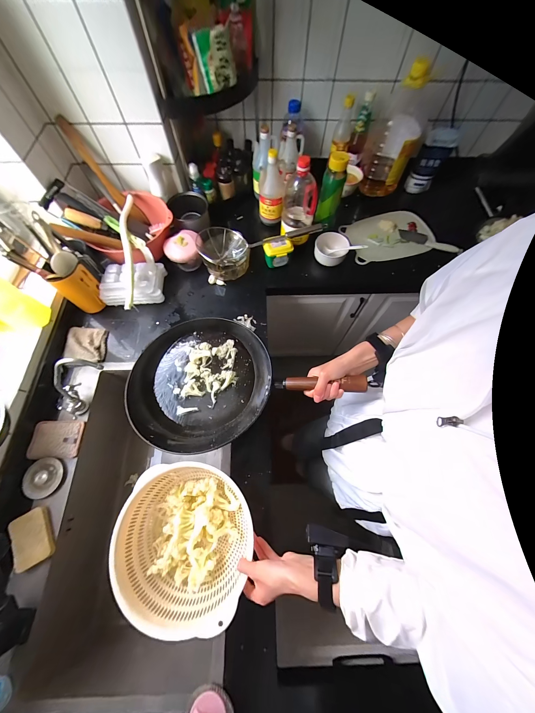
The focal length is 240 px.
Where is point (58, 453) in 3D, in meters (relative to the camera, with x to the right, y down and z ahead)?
(-0.513, 0.238, 0.593)

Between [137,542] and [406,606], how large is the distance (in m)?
0.49

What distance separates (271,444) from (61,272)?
3.931 ft

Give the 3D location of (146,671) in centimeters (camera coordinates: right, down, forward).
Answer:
(-23.9, 62.3, 47.8)

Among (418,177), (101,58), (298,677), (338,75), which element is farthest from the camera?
(418,177)

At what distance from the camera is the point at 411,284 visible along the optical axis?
0.83 meters

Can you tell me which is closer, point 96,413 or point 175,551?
point 175,551

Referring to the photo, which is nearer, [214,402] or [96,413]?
[214,402]

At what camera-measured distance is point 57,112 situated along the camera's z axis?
658 mm

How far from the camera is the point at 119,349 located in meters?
0.71

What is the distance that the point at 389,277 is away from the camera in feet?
2.71

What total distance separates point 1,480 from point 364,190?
1.43 m

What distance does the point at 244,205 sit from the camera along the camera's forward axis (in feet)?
3.17

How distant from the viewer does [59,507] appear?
22.07 inches

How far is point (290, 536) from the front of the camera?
3.797 feet

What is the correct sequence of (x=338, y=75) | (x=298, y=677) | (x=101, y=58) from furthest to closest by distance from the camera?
(x=338, y=75) > (x=101, y=58) > (x=298, y=677)

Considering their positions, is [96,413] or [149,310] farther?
[96,413]

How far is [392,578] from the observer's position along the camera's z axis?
33.0 cm

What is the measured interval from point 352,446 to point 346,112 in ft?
3.59

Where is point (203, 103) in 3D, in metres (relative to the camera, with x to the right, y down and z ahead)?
(-0.176, -0.700, 0.668)

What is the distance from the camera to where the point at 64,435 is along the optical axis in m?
0.60

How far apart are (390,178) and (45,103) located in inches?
43.02

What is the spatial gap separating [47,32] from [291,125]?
0.62 metres
